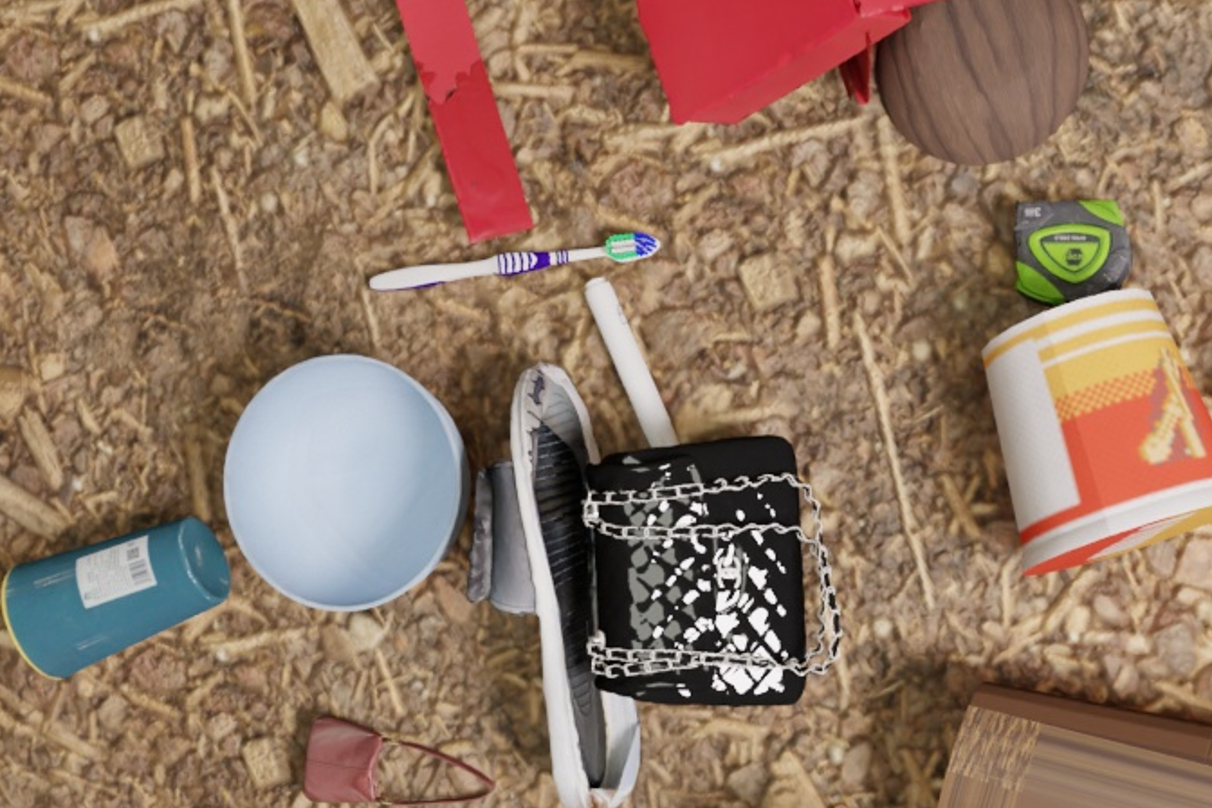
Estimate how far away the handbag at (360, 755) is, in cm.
103.3
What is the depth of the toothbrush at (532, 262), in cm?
99.8
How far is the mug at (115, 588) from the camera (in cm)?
104.3
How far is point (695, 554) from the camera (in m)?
0.860
